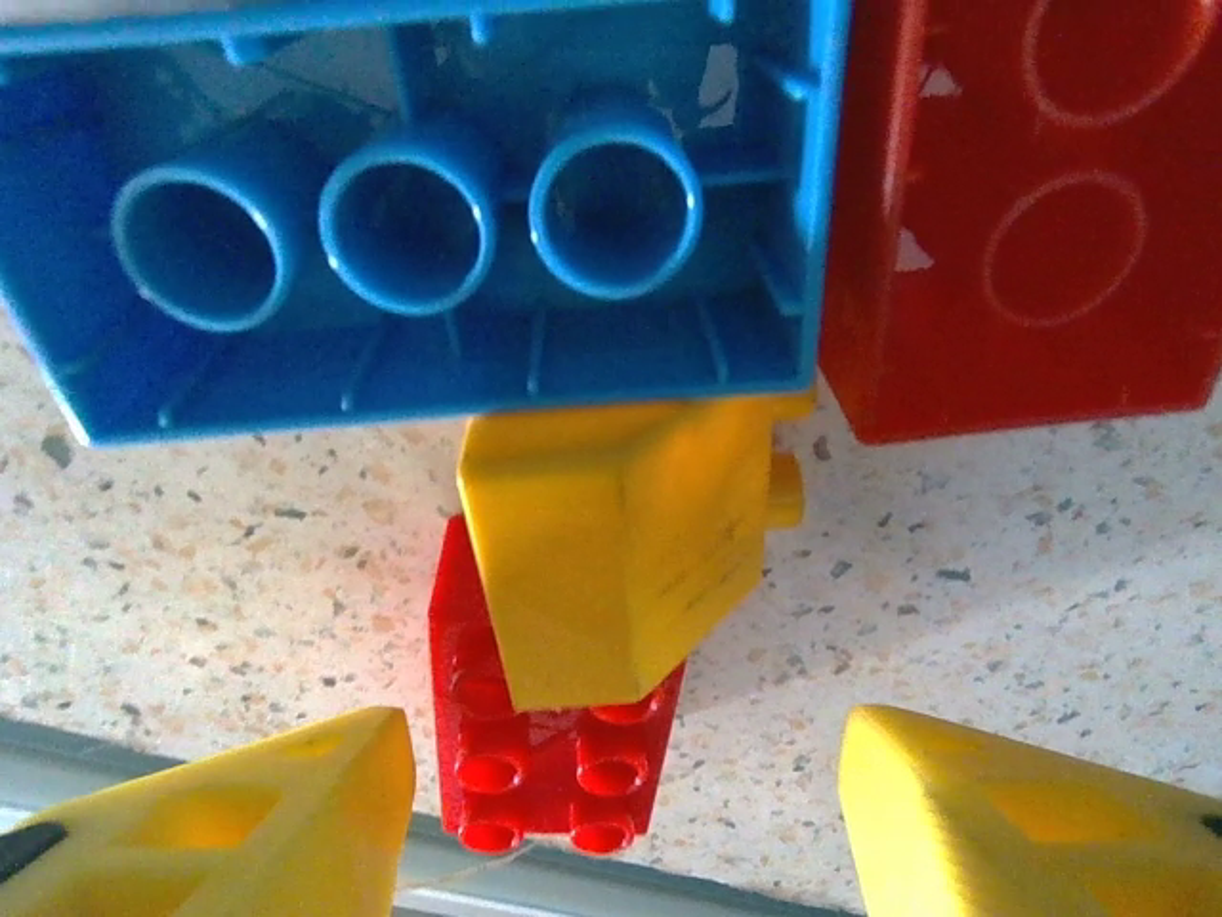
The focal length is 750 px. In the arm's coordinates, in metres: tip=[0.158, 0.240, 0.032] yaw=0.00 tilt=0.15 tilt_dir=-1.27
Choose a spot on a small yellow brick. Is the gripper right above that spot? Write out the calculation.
Small yellow brick: pixel (611, 543)
Where the gripper would land: (624, 730)
Gap right in the image ≈ -0.001 m
Gap up in the image ≈ 0.040 m
Image right, in the arm's axes = (cos(yaw), sin(yaw)) = (cos(0.00), sin(0.00)) = (1.000, 0.000)
Image up, in the arm's axes = (-sin(yaw), cos(yaw)) = (0.000, 1.000)
Move = gap right × image right + gap up × image up = -0.001 × (1.000, 0.000) + 0.040 × (0.000, 1.000) = (-0.001, 0.040) m
Target = tip + move = (0.158, 0.240) + (-0.001, 0.040) = (0.157, 0.280) m
Distance to move = √((-0.001)² + 0.040²) = 0.040 m
Lined up (within 0.02 m)? 0.040 ≥ 0.02, so no
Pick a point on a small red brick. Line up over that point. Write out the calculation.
Small red brick: pixel (543, 765)
Where the gripper would land: (624, 730)
Gap right in the image ≈ -0.010 m
Gap up in the image ≈ -0.009 m
Image right, in the arm's axes = (cos(yaw), sin(yaw)) = (cos(0.00), sin(0.00)) = (1.000, 0.000)
Image up, in the arm's axes = (-sin(yaw), cos(yaw)) = (0.000, 1.000)
Move = gap right × image right + gap up × image up = -0.010 × (1.000, 0.000) + (-0.009) × (0.000, 1.000) = (-0.010, -0.009) m
Target = tip + move = (0.158, 0.240) + (-0.010, -0.009) = (0.148, 0.231) m
Distance to move = √((-0.010)² + (-0.009)²) = 0.013 m
Already lined up (within 0.02 m)? 0.013 < 0.02, so yes
